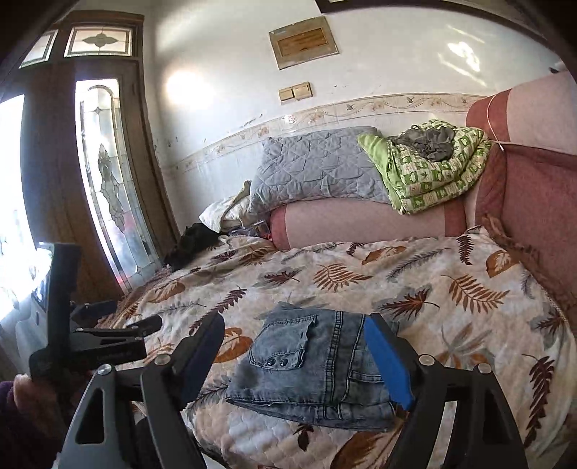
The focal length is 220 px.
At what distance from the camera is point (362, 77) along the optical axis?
771mm

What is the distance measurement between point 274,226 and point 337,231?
0.919 ft

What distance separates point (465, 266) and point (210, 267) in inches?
33.39

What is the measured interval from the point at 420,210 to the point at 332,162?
37.1 cm

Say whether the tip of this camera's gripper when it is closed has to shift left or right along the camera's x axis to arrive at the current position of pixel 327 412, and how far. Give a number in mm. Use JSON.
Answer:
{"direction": "right", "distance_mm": 43}

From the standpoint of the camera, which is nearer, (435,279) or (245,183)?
(435,279)

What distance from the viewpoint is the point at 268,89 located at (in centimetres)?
94.4

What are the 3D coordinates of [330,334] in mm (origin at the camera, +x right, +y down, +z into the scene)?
(59, 124, 328)

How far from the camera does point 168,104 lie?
3.761 feet

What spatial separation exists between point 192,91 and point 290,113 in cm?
74.8

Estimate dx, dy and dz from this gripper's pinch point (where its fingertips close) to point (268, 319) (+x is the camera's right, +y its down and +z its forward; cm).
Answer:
(-5.0, 9.5, 30.8)

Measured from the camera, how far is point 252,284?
677mm

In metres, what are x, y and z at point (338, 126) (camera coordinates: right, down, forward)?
(0.221, -0.615, 0.921)

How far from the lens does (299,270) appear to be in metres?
0.70

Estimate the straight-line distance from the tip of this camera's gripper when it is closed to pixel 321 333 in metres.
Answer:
0.23

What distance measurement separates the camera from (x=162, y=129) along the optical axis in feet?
4.11

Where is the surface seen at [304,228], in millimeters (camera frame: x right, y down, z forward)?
(48, -104, 881)

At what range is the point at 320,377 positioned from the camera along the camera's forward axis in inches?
10.50

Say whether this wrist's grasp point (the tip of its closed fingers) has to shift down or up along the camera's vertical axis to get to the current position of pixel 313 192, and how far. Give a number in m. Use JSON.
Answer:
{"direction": "up", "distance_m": 0.274}

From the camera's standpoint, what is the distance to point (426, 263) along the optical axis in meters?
0.55

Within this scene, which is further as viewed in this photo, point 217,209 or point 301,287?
point 217,209

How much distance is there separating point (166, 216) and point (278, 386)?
1491 mm

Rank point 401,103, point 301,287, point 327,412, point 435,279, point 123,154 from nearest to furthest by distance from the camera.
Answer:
1. point 327,412
2. point 435,279
3. point 301,287
4. point 401,103
5. point 123,154

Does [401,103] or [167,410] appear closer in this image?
[167,410]

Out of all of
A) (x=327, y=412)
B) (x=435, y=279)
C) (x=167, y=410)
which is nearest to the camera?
(x=167, y=410)

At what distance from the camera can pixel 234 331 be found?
0.48 metres

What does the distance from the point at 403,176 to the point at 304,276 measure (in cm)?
44.2
